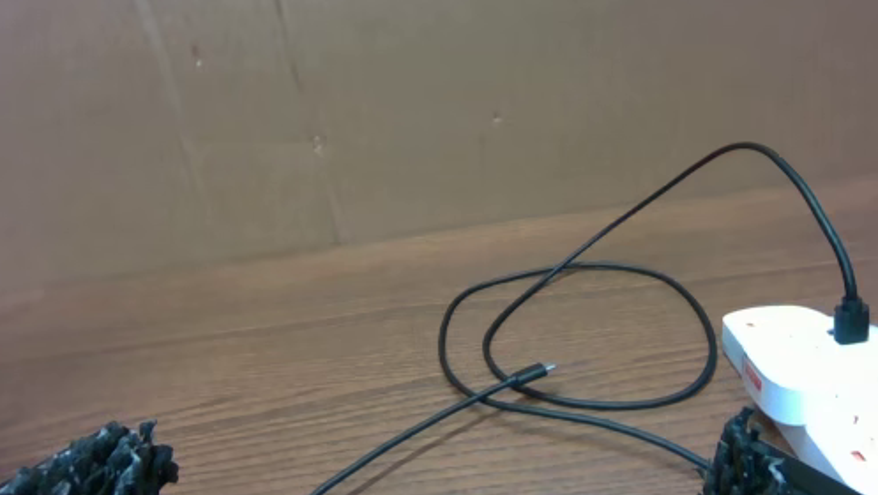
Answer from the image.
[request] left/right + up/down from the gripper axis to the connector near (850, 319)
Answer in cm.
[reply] 19.7cm to the right, then 7.3cm down
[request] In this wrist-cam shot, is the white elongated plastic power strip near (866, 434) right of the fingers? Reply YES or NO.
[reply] YES
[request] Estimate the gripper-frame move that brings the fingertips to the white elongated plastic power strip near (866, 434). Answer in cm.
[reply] 20.0cm to the right, then 11.8cm down, then 13.4cm forward
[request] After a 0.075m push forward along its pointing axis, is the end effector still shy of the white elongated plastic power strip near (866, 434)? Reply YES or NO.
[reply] YES
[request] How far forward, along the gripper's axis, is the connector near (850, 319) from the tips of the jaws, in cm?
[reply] 16.2cm
